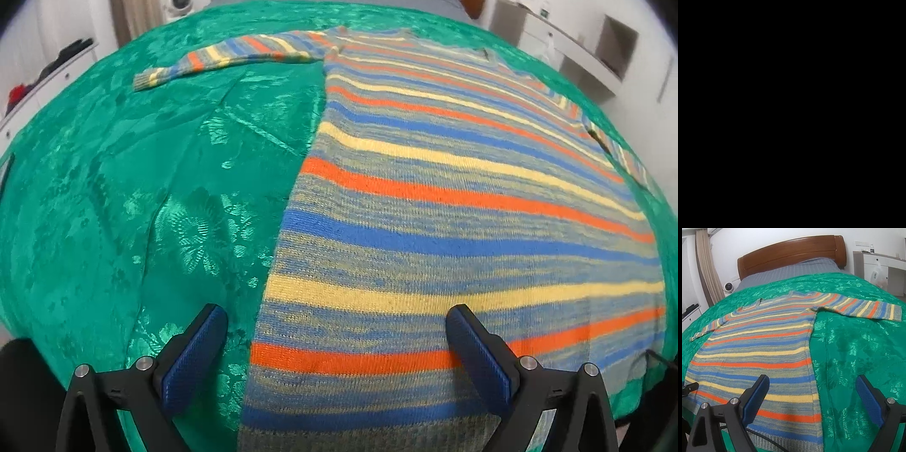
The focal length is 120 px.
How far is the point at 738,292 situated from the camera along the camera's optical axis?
1075 millimetres

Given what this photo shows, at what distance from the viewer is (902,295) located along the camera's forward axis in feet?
4.848

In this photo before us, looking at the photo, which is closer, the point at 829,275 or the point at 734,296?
the point at 829,275

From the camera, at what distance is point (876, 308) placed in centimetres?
26.2

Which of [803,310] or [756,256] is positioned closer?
[803,310]

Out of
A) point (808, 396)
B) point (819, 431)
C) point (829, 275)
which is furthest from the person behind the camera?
point (829, 275)

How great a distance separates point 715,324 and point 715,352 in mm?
233

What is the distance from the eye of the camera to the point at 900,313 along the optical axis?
0.699 ft

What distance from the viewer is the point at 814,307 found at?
1.072 ft

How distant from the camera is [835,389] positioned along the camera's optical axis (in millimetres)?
138

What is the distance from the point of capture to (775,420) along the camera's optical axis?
121 mm

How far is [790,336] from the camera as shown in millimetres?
242

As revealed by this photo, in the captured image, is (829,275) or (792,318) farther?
(829,275)

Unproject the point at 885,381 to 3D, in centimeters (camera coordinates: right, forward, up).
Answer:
(11.8, 11.5, -5.5)

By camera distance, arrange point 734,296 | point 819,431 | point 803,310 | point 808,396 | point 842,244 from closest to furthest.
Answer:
point 819,431 < point 808,396 < point 803,310 < point 734,296 < point 842,244

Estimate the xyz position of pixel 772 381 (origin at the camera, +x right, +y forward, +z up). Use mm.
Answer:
(-32, 166, -60)

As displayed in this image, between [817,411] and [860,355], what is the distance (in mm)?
108

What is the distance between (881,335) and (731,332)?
39.5cm

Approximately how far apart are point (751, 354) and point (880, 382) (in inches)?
8.78

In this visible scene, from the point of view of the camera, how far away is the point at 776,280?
48.24 inches

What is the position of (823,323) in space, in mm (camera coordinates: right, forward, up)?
(66, 260, 36)

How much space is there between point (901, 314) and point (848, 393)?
0.266m

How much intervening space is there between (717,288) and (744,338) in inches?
99.86
